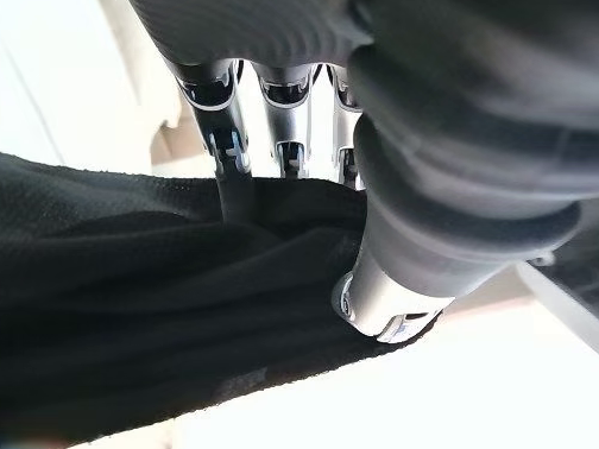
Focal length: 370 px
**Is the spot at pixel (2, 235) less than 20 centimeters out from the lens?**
yes

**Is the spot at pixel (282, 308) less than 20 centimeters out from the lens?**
yes

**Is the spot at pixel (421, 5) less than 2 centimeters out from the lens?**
no

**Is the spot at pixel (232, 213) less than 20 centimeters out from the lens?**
yes

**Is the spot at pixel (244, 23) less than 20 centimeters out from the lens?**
yes

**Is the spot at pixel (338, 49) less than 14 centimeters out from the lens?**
yes

